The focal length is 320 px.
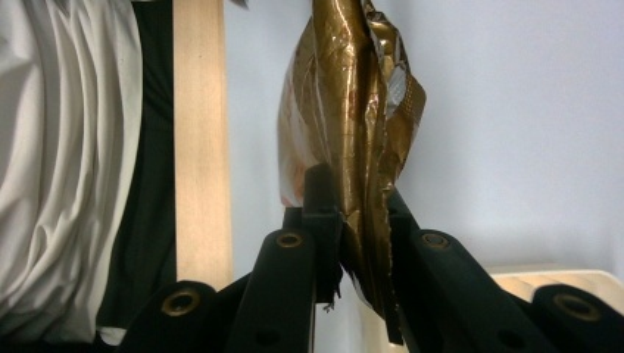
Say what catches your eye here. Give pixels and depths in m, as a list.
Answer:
- foil pouch (353, 133): 0.078 m

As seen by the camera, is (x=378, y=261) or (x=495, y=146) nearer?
(x=378, y=261)

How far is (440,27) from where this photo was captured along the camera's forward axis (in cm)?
31.3

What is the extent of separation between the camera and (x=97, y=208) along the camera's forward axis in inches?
12.55

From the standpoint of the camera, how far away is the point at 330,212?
82 mm

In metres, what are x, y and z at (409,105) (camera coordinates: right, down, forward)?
(0.028, -0.020, 0.089)

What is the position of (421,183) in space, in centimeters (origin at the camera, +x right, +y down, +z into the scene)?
(10.7, 0.6, 30.8)

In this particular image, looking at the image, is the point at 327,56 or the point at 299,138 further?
the point at 299,138

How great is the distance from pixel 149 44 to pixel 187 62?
0.223ft

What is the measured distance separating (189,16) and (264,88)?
4.40 inches

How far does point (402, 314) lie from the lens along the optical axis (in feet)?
0.25

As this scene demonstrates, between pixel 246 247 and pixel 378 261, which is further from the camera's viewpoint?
pixel 246 247

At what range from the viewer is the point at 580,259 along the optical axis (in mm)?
314

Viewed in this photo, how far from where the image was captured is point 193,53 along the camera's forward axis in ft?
1.05

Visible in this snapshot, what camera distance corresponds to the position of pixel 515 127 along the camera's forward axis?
31.4cm

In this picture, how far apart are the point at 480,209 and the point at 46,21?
0.47m

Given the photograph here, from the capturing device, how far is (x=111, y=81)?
0.32m

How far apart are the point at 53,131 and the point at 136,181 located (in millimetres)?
87
